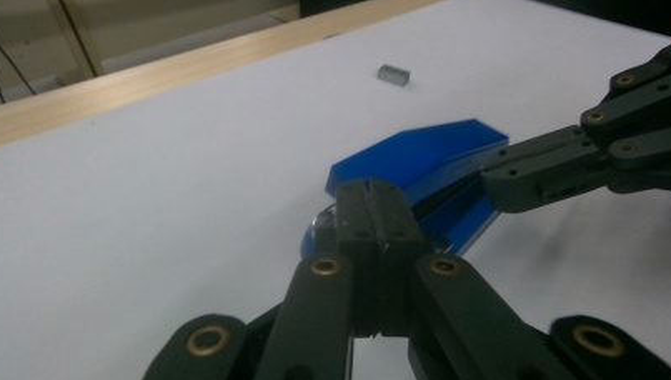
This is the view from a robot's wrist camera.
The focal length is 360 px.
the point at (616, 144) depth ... 12.9 cm
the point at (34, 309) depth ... 14.7 cm
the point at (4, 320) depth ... 14.3 cm
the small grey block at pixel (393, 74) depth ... 29.0 cm
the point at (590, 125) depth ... 13.9 cm
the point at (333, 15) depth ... 45.7 cm
